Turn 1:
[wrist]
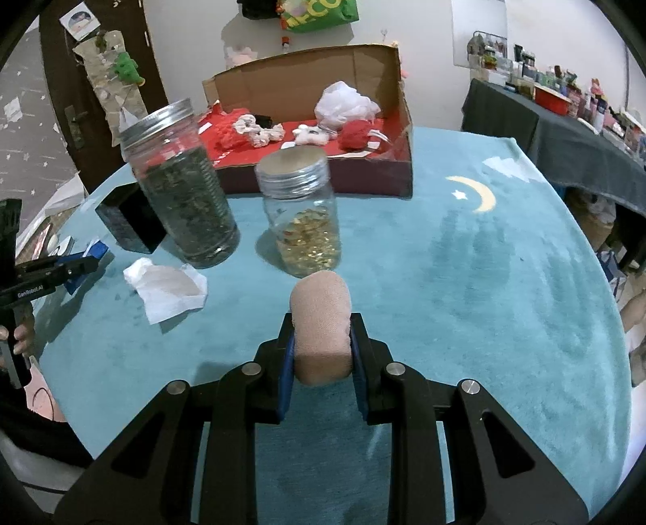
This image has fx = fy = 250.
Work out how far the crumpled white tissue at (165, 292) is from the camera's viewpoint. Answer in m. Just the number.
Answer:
0.148
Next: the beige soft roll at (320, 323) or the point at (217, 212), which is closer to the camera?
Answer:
beige soft roll at (320, 323)
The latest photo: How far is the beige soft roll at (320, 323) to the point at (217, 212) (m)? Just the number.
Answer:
0.120
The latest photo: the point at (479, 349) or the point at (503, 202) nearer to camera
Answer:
point at (479, 349)
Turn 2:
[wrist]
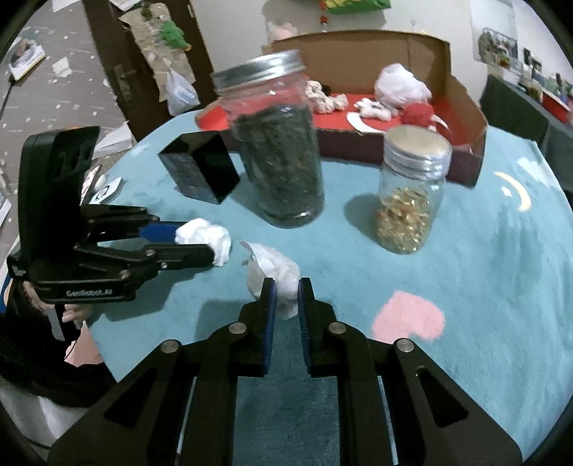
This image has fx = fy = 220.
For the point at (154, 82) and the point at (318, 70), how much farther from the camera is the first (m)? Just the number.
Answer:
0.615
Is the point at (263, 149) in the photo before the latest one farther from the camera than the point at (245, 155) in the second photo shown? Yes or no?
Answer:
yes
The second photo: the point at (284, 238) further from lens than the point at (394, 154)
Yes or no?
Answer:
yes
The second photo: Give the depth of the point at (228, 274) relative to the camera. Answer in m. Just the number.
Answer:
0.161
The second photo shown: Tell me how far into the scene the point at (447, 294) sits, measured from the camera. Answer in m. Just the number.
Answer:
0.110
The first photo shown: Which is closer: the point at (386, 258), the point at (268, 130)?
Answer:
point at (386, 258)
